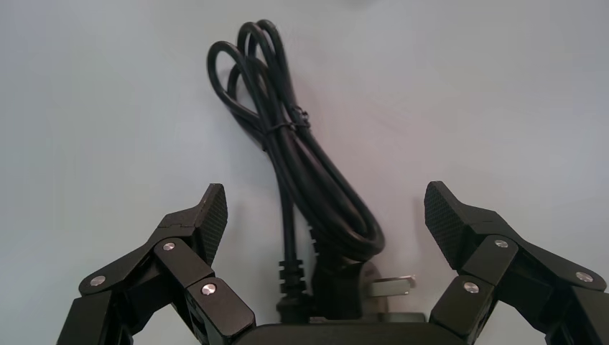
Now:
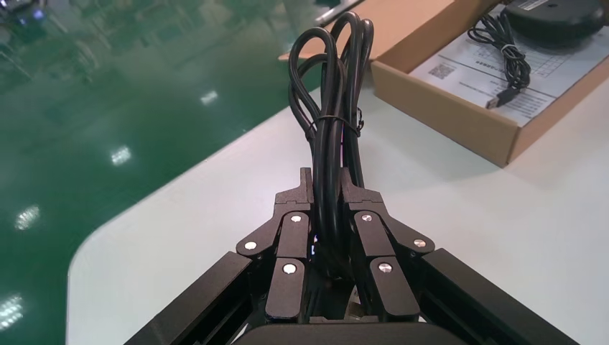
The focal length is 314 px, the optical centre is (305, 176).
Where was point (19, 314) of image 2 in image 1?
out of view
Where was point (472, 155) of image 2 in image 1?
out of view
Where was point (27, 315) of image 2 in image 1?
out of view
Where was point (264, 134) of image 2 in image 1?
out of view
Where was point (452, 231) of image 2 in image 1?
[298, 12]
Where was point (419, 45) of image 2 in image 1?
out of view
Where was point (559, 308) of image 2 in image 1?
[388, 62]
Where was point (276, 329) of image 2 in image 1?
on the gripper
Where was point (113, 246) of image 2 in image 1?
out of view
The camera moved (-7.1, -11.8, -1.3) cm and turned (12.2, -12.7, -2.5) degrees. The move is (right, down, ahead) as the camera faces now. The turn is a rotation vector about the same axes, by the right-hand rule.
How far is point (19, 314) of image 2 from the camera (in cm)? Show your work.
In image 1: out of view, so can't triangulate
Depth ~ 38.0 cm
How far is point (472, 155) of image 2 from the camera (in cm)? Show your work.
In image 1: out of view, so can't triangulate
Depth ~ 30.2 cm
